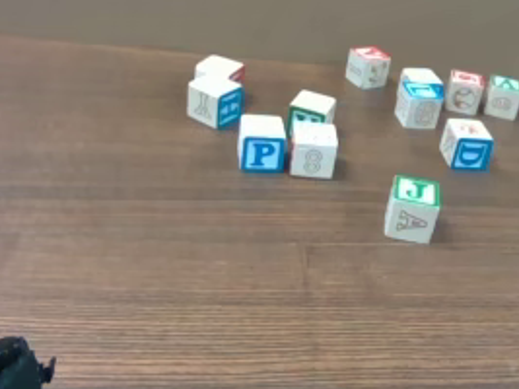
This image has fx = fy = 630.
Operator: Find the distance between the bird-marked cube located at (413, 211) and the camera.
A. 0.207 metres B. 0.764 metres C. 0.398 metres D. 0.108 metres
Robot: C.
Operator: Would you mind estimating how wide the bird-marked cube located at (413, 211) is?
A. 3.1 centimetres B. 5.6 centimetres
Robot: A.
